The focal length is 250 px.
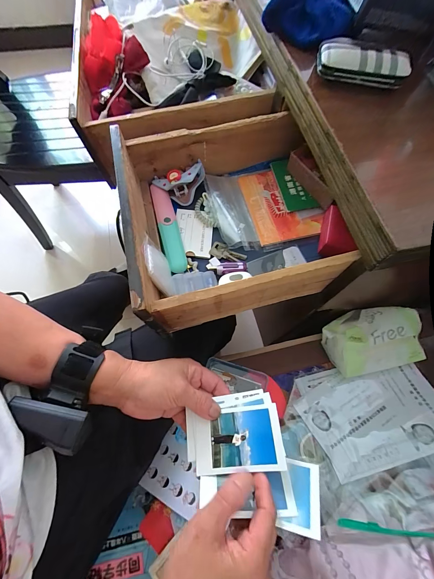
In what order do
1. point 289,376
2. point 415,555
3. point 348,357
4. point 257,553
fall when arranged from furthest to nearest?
point 289,376, point 348,357, point 415,555, point 257,553

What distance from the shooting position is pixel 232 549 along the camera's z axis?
0.192 meters

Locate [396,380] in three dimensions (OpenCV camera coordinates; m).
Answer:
(0.306, 0.154, 0.431)

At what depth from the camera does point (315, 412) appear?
0.402 meters

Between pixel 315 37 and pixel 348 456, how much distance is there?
576mm

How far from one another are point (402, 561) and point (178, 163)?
22.64 inches

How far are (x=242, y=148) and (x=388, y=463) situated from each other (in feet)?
1.696

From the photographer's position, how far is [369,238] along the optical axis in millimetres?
259

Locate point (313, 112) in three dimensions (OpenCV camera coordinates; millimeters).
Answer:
(118, -216, 309)

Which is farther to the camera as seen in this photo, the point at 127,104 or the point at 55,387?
the point at 127,104

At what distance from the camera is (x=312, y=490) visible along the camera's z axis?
23.4 cm

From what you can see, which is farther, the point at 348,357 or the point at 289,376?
the point at 289,376

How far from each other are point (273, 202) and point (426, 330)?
368mm

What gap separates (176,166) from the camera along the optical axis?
412 mm

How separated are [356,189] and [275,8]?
0.973 feet

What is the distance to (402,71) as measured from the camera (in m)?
0.297

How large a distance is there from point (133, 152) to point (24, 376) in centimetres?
33.2

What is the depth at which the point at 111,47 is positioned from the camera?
1.446ft

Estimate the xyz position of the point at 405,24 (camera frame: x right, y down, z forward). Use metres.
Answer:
(0.250, -0.351, 0.336)

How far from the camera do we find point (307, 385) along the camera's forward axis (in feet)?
1.407

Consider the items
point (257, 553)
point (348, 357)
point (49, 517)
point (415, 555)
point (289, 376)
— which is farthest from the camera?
point (289, 376)

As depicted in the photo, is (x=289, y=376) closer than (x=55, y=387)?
No

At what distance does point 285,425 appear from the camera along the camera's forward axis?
1.324 feet
